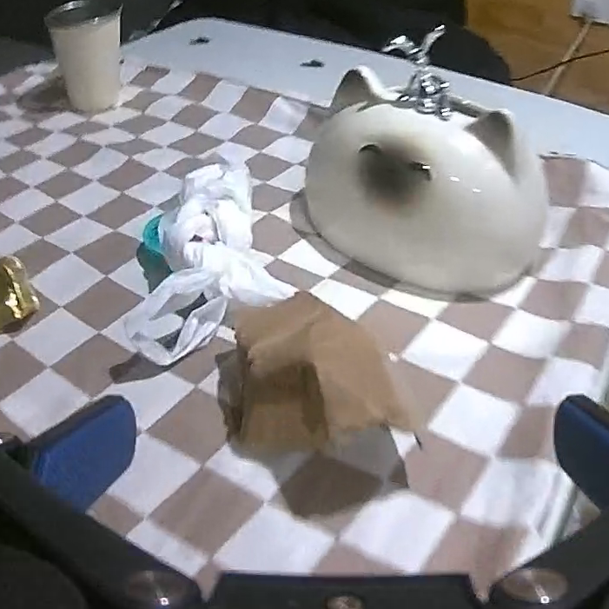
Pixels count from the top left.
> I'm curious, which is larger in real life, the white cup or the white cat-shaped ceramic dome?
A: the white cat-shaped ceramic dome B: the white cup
A
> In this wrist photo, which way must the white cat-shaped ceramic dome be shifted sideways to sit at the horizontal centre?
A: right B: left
B
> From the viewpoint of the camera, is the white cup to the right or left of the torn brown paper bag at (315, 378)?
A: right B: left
B
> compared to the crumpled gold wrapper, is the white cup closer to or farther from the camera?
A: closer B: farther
B
